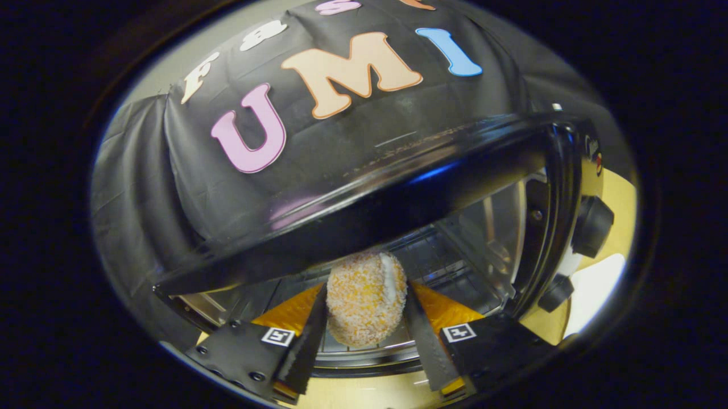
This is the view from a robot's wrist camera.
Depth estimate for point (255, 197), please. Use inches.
approximately 21.5 in

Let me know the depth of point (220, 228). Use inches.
approximately 22.8 in

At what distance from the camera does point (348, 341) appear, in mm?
approximately 93 mm

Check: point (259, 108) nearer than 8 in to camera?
no

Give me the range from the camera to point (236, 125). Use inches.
approximately 17.3 in

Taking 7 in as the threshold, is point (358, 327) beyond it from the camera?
no

